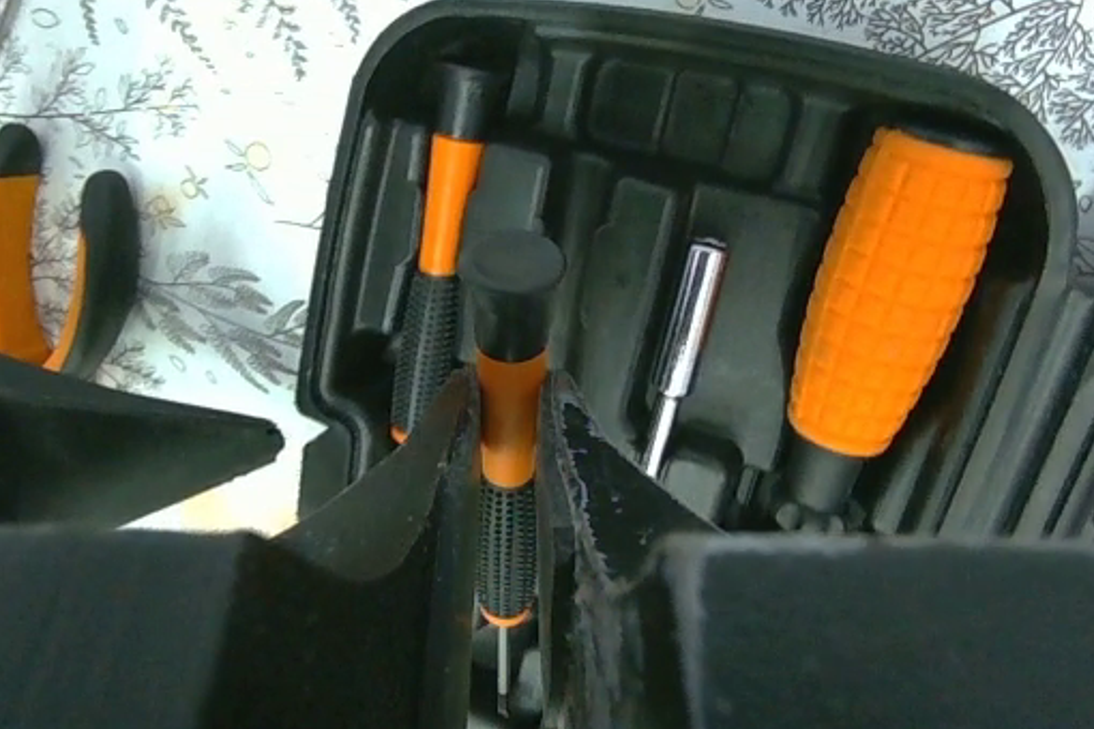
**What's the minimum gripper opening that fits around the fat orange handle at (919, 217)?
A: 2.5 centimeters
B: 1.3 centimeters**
A

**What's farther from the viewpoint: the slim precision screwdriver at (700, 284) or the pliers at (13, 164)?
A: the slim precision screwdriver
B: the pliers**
B

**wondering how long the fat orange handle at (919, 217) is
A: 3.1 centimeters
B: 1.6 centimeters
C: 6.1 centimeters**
C

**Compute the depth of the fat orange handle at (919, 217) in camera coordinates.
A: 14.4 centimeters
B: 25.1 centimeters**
A

